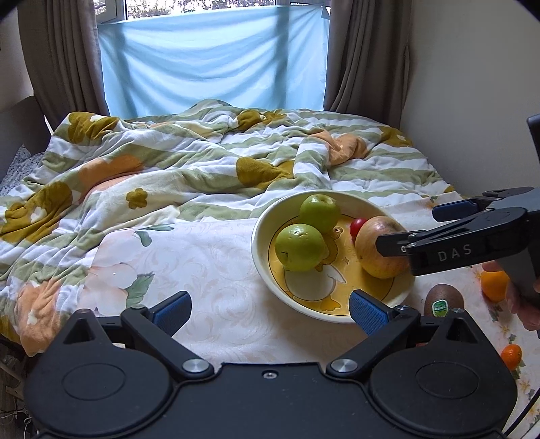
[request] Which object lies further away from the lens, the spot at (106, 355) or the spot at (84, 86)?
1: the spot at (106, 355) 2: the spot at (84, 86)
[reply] 2
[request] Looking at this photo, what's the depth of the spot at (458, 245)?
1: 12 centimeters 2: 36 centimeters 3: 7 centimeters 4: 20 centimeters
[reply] 1
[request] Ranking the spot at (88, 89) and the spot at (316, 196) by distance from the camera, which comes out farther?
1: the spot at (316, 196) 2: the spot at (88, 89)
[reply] 2
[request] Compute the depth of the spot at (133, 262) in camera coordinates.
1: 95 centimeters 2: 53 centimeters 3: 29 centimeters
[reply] 3
